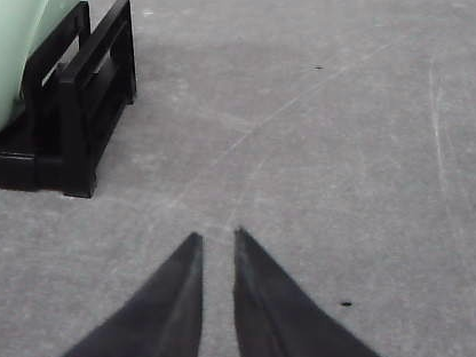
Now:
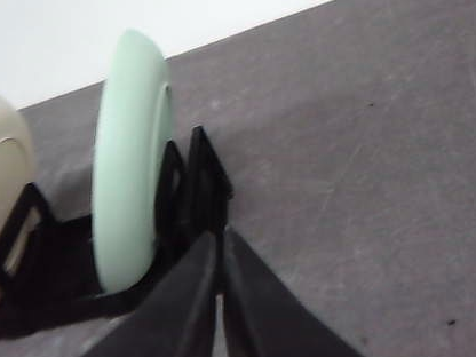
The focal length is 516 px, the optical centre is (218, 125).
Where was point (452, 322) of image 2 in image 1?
[347, 303]
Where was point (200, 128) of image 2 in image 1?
[127, 1]
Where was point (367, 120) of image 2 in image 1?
[310, 80]
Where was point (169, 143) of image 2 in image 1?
[81, 4]
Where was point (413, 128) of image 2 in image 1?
[357, 102]
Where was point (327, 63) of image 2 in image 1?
[284, 17]
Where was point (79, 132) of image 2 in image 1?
out of view
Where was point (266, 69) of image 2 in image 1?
[216, 1]
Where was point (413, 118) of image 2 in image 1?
[359, 93]
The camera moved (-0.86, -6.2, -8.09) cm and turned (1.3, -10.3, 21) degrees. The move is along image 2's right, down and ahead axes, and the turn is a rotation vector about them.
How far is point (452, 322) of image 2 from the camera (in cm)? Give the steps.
Same point in image 1: (347, 303)
Lens distortion: small
Corrected for the turn = (347, 303) rotated by (-1.3, 10.3, -21) degrees = (515, 249)
Shift in y = 249 − 322 = -73 px
Pixels from centre = 249 − 125 = 124 px
Depth = (focal length × move down − pixels from centre × move ahead) ÷ shift = (516 × (-6.2) − 124 × (-8.09)) ÷ (-73) = (-3199.2 − (-1003.16)) ÷ (-73) = -2196.04 ÷ (-73) = 30.1 cm
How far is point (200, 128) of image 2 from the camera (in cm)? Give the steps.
Same point in image 1: (127, 1)
Lens distortion: small
Corrected for the turn = (127, 1) rotated by (-1.3, 10.3, -21) degrees = (184, 39)
Shift in y = 39 − 128 = -89 px
Pixels from centre = 39 − 125 = -86 px
Depth = (focal length × move down − pixels from centre × move ahead) ÷ shift = (516 × (-6.2) − (-86) × (-8.09)) ÷ (-89) = (-3199.2 − 695.74) ÷ (-89) = -3894.94 ÷ (-89) = 43.8 cm
